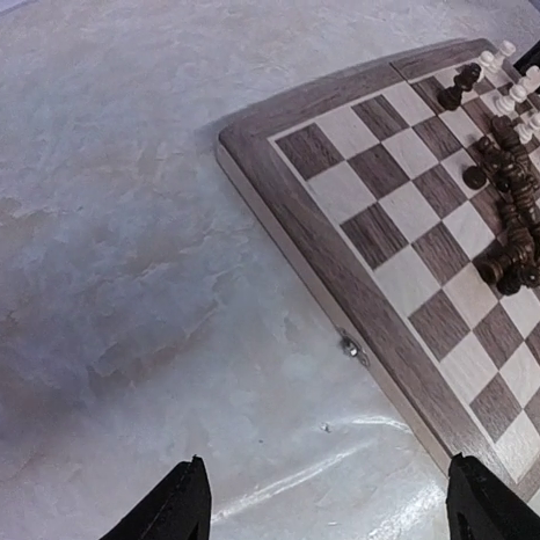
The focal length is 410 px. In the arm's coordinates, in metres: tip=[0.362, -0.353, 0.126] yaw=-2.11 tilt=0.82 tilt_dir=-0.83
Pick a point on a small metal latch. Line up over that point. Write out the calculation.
Small metal latch: pixel (350, 347)
Where the gripper would land: (261, 445)
Error right in the image ≈ 0.049 m
Error up in the image ≈ 0.054 m
Image right, in the arm's axes = (cos(yaw), sin(yaw)) = (cos(-2.11), sin(-2.11)) = (-0.513, -0.858)
Image up, in the arm's axes = (-sin(yaw), cos(yaw)) = (0.858, -0.513)
Move = error right × image right + error up × image up = 0.049 × (-0.513, -0.858) + 0.054 × (0.858, -0.513) = (0.021, -0.070) m
Target = tip + move = (0.362, -0.353) + (0.021, -0.070) = (0.383, -0.423) m
Length of the move = √(0.021² + (-0.070)²) = 0.073 m
Lined up before the move (within 0.02 m)? 0.073 ≥ 0.02, so no
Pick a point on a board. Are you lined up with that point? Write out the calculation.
Board: pixel (348, 162)
Where the gripper would land: (261, 445)
Error right in the image ≈ 0.043 m
Error up in the image ≈ 0.158 m
Image right, in the arm's axes = (cos(yaw), sin(yaw)) = (cos(-2.11), sin(-2.11)) = (-0.513, -0.858)
Image up, in the arm's axes = (-sin(yaw), cos(yaw)) = (0.858, -0.513)
Move = error right × image right + error up × image up = 0.043 × (-0.513, -0.858) + 0.158 × (0.858, -0.513) = (0.114, -0.118) m
Target = tip + move = (0.362, -0.353) + (0.114, -0.118) = (0.476, -0.471) m
Length of the move = √(0.114² + (-0.118)²) = 0.164 m
Lined up (within 0.02 m)? 0.164 ≥ 0.02, so no
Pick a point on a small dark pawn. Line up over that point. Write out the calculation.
Small dark pawn: pixel (451, 97)
Where the gripper would land: (261, 445)
Error right in the image ≈ 0.127 m
Error up in the image ≈ 0.231 m
Image right, in the arm's axes = (cos(yaw), sin(yaw)) = (cos(-2.11), sin(-2.11)) = (-0.513, -0.858)
Image up, in the arm's axes = (-sin(yaw), cos(yaw)) = (0.858, -0.513)
Move = error right × image right + error up × image up = 0.127 × (-0.513, -0.858) + 0.231 × (0.858, -0.513) = (0.133, -0.227) m
Target = tip + move = (0.362, -0.353) + (0.133, -0.227) = (0.495, -0.580) m
Length of the move = √(0.133² + (-0.227)²) = 0.263 m
Lined up before the move (within 0.02 m)? 0.263 ≥ 0.02, so no
